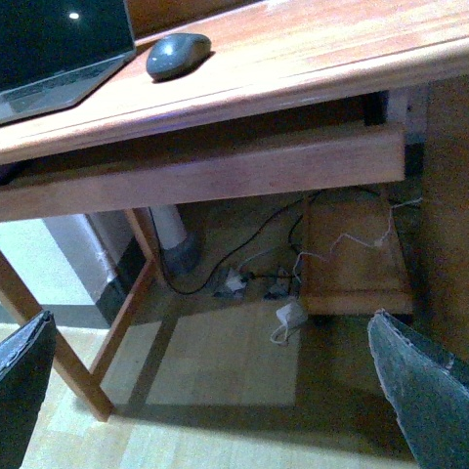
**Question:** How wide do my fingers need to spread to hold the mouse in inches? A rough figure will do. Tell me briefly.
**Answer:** Something like 2 inches.

